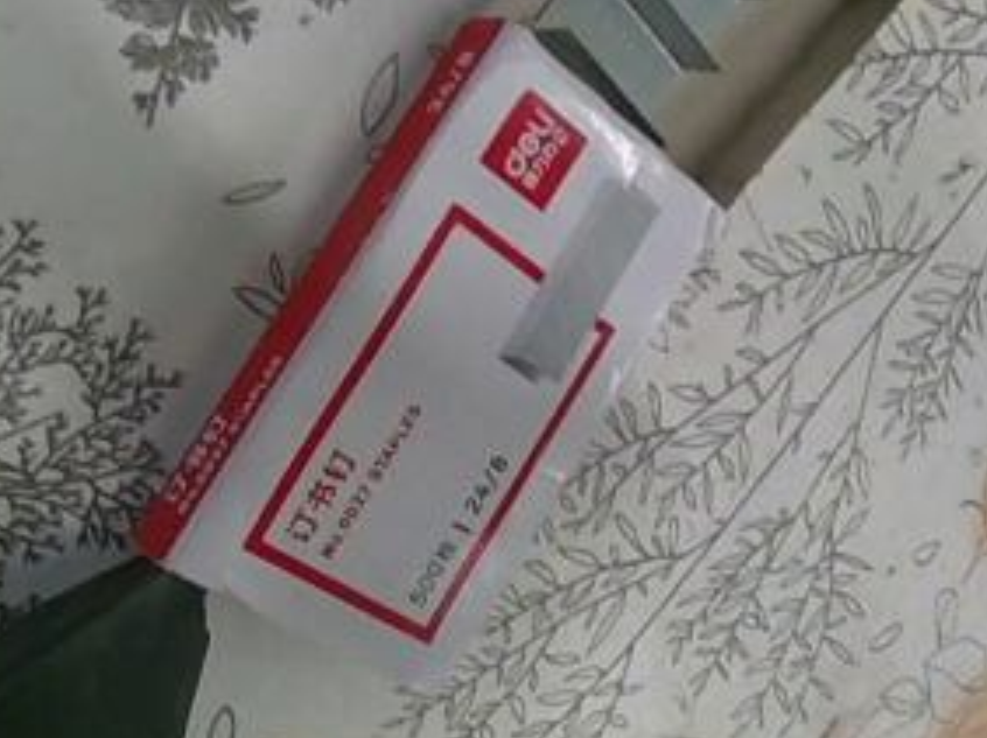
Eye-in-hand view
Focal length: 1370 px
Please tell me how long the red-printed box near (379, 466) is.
68 mm
